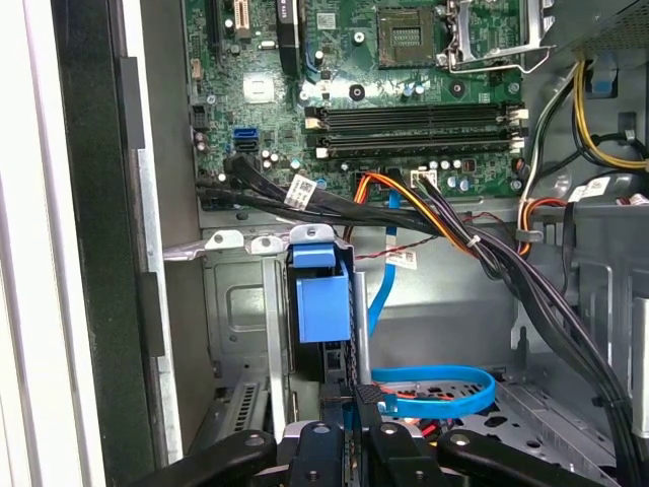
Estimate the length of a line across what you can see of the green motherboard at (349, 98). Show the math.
Real span ≈ 24.4 cm
Opposite edges: (190, 98), (520, 98)
Span in the image = 520 − 190 = 330 px
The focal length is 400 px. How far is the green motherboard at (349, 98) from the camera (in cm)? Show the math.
Depth = focal length × real span ÷ span in the image = 400 × 24.4 ÷ 330 = 29.6 cm
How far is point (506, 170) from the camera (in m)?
0.306
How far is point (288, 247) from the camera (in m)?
0.162
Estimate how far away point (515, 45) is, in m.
0.293
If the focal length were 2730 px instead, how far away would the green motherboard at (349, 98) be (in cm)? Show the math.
Depth = focal length × real span ÷ span in the image = 2730 × 24.4 ÷ 330 = 201.9 cm
